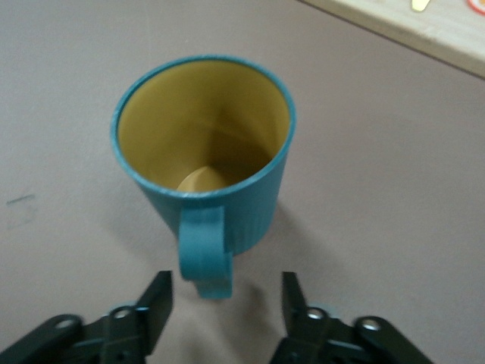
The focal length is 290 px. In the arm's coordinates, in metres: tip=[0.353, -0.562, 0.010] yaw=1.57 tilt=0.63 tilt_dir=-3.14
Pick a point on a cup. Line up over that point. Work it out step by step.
Cup: at (203, 148)
Going straight down, the gripper lands at: (226, 296)
Error right in the image ≈ -0.018 m
Error up in the image ≈ 0.100 m
Image right, in the arm's axes = (cos(yaw), sin(yaw)) = (cos(1.57), sin(1.57)) = (0.001, 1.000)
Image up, in the arm's axes = (-sin(yaw), cos(yaw)) = (-1.000, 0.001)
Move = error right × image right + error up × image up = -0.018 × (0.001, 1.000) + 0.100 × (-1.000, 0.001) = (-0.100, -0.018) m
New position = tip + move = (0.353, -0.562) + (-0.100, -0.018) = (0.253, -0.580) m
Length of the move = √((-0.100)² + (-0.018)²) = 0.102 m
Lined up before the move (within 0.02 m)? 0.102 ≥ 0.02, so no
